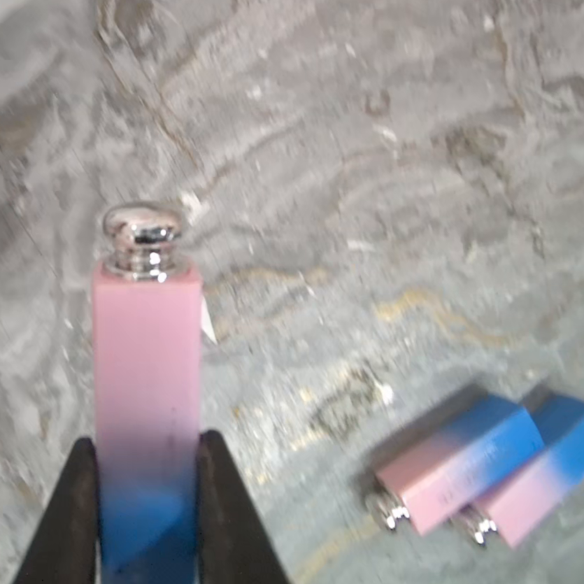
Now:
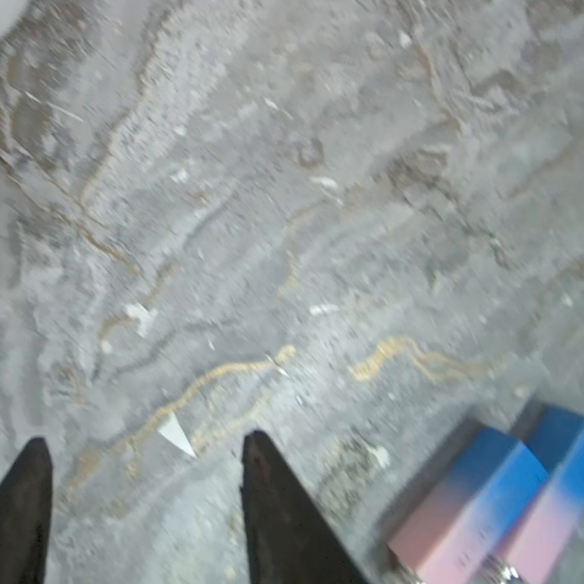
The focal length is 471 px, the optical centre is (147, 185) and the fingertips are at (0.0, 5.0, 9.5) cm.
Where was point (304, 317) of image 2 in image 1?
[341, 248]
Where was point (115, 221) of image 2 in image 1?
[187, 116]
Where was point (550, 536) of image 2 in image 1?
[533, 502]
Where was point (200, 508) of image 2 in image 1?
[211, 389]
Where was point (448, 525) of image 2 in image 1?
[438, 464]
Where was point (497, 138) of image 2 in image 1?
[558, 135]
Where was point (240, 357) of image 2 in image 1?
[274, 267]
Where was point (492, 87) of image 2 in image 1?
[564, 87]
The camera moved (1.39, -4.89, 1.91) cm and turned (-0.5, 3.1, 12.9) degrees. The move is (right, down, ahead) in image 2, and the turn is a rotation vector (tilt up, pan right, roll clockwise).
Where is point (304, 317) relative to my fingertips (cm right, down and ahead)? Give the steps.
Same point in image 1: (341, 248)
Lens distortion: small
Corrected for the turn = (341, 248) rotated by (0.5, -3.1, -12.9) degrees = (320, 201)
Shift in y = 201 − 317 = -116 px
Pixels from centre = 201 − 185 = 16 px
Depth = (focal length × move down − pixels from centre × move ahead) ÷ shift = (471 × (-4.89) − 16 × 1.91) ÷ (-116) = (-2303.19 − 30.56) ÷ (-116) = -2333.75 ÷ (-116) = 20.1 cm
Right of the camera ≈ 6.7 cm
Down from the camera ≈ 5.3 cm
Offset = (right, down, depth) − fingertips = (6.7, 5.3, 20.1) − (0.0, 5.0, 9.5) = (6.7, 0.3, 10.6) cm
Would closing now pinch that exact spot? no
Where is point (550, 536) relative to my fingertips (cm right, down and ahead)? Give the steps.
Same point in image 1: (533, 502)
Lens distortion: small
Corrected for the turn = (533, 502) rotated by (0.5, -3.1, -12.9) degrees = (547, 396)
Shift in y = 396 − 536 = -140 px
Pixels from centre = 396 − 185 = 211 px
Depth = (focal length × move down − pixels from centre × move ahead) ÷ shift = (471 × (-4.89) − 211 × 1.91) ÷ (-140) = (-2303.19 − 403.01) ÷ (-140) = -2706.2 ÷ (-140) = 19.3 cm
Right of the camera ≈ 16.6 cm
Down from the camera ≈ 13.5 cm
Offset = (right, down, depth) − fingertips = (16.6, 13.5, 19.3) − (0.0, 5.0, 9.5) = (16.6, 8.5, 9.8) cm
Would closing now pinch that exact spot? no
